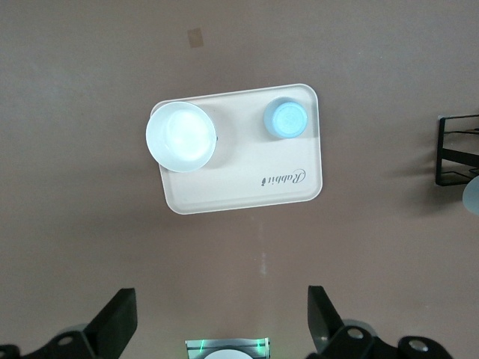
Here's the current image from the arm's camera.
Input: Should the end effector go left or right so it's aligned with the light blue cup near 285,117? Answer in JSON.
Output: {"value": "right"}
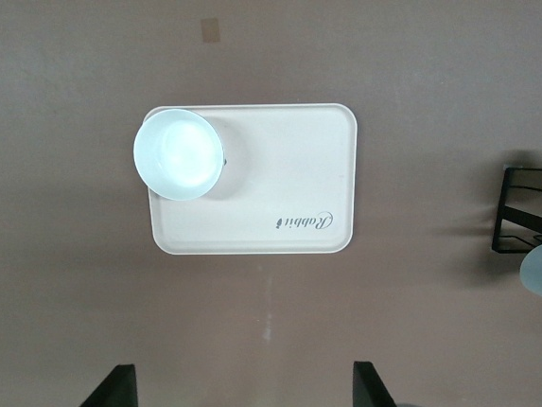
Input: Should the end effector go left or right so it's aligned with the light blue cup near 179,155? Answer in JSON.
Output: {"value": "left"}
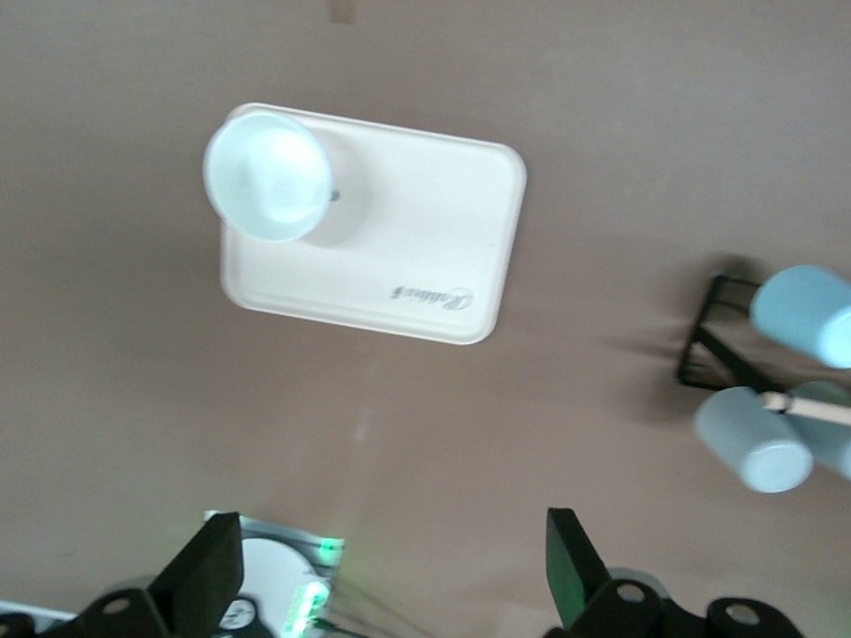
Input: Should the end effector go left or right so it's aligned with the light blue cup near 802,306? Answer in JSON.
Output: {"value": "right"}
